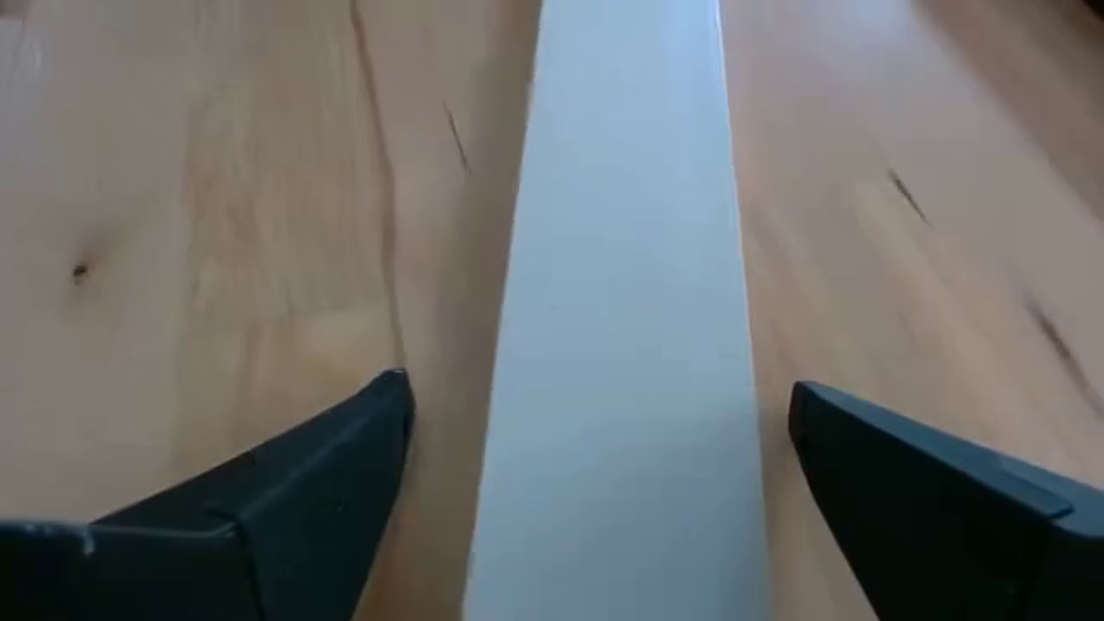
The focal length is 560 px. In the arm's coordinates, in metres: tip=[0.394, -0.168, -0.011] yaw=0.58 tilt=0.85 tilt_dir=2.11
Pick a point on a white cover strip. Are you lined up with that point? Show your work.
White cover strip: pixel (623, 328)
Spot straight below the gripper: (606, 407)
Gap right in the image ≈ 0.004 m
Gap up in the image ≈ 0.015 m
Image right, in the arm's axes = (cos(yaw), sin(yaw)) = (cos(0.58), sin(0.58)) = (0.836, 0.548)
Image up, in the arm's axes = (-sin(yaw), cos(yaw)) = (-0.548, 0.836)
Move = gap right × image right + gap up × image up = 0.004 × (0.836, 0.548) + 0.015 × (-0.548, 0.836) = (-0.005, 0.015) m
New position = tip + move = (0.394, -0.168) + (-0.005, 0.015) = (0.389, -0.153) m
Distance to move = √((-0.005)² + 0.015²) = 0.016 m
Lined up (within 0.02 m)? 0.016 < 0.02, so yes
